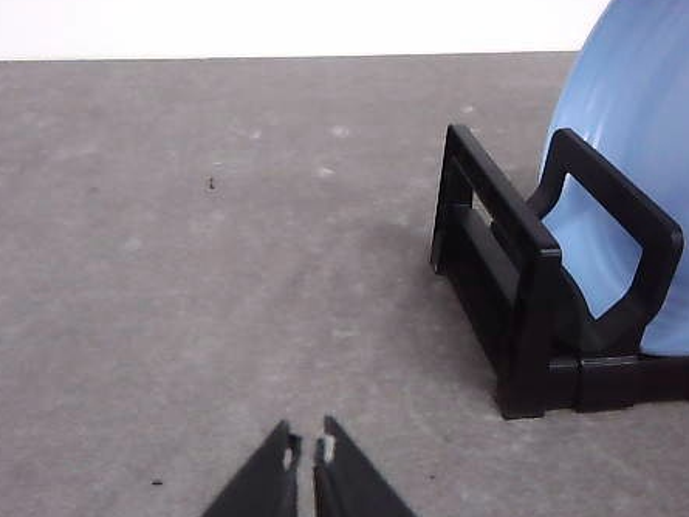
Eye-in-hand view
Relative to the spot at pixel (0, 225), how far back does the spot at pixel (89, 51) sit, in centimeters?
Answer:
Roughly 27.5 centimeters.
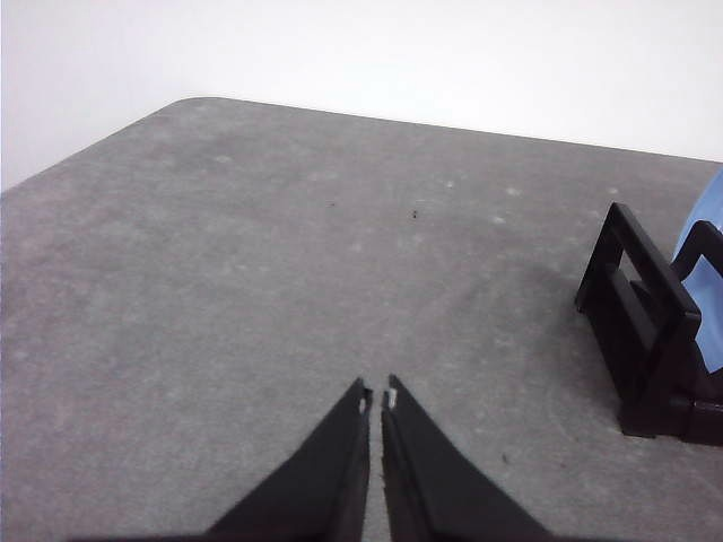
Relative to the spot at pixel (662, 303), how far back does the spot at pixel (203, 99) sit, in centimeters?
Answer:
Roughly 48.8 centimeters.
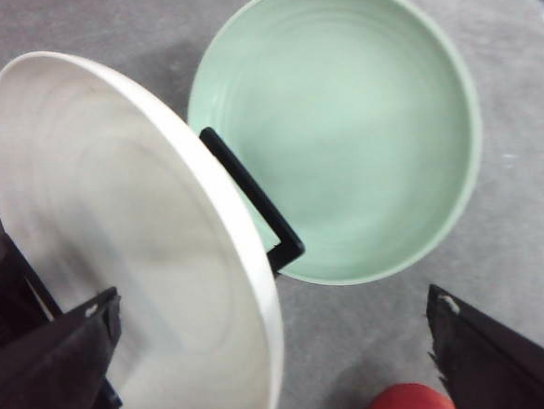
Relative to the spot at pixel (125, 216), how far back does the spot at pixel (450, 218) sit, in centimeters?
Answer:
Roughly 3.5 centimeters.
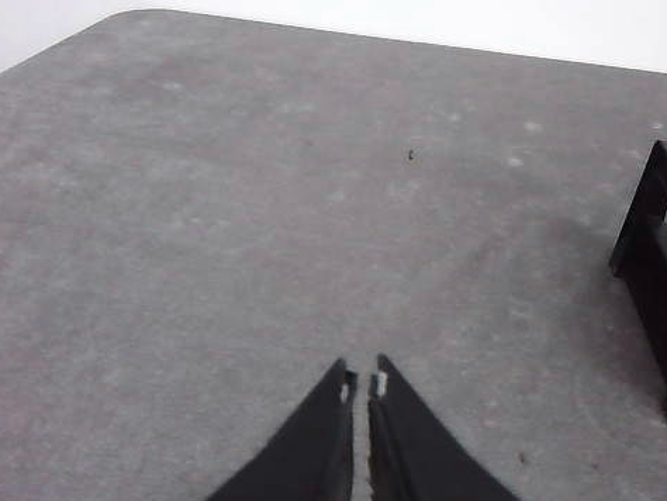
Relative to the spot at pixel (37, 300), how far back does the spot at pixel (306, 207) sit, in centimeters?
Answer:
Roughly 8.2 centimeters.
